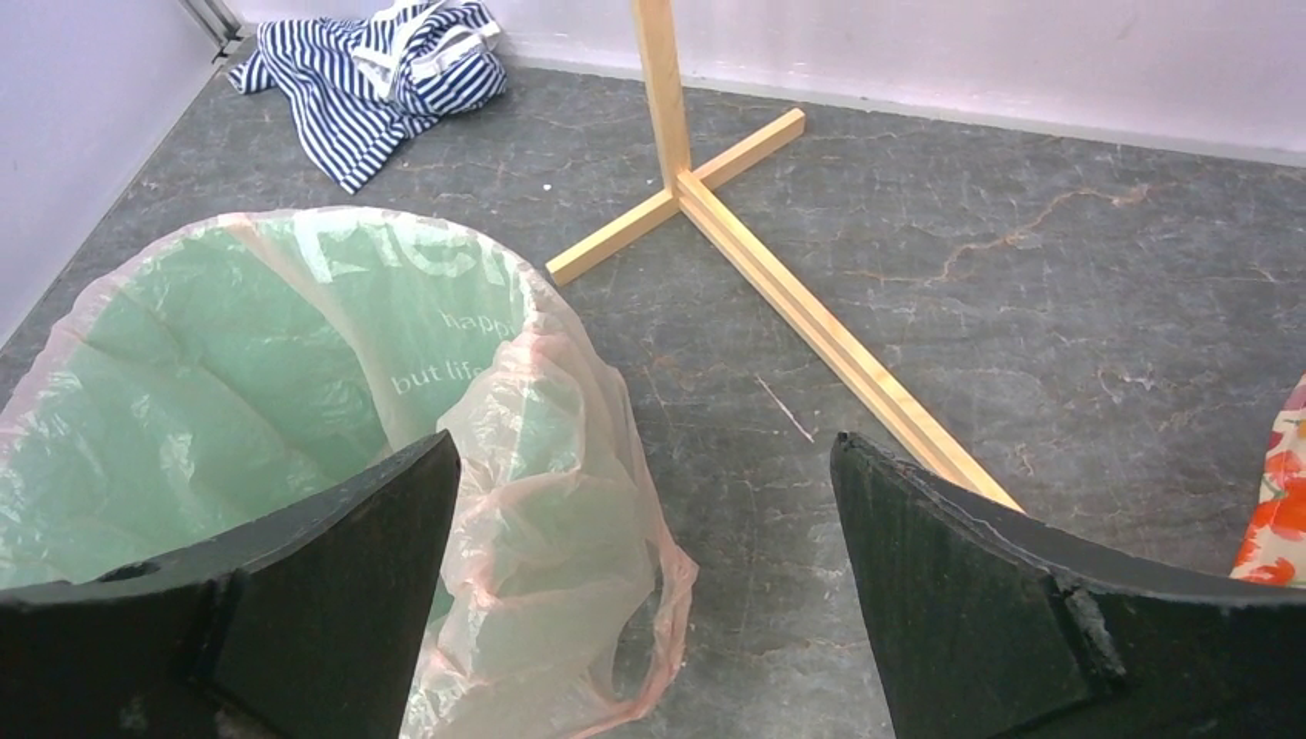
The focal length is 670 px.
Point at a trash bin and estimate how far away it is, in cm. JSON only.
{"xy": [301, 337], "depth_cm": 34.4}
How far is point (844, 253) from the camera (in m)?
0.558
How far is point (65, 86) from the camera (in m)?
0.703
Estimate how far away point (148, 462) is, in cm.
30.2
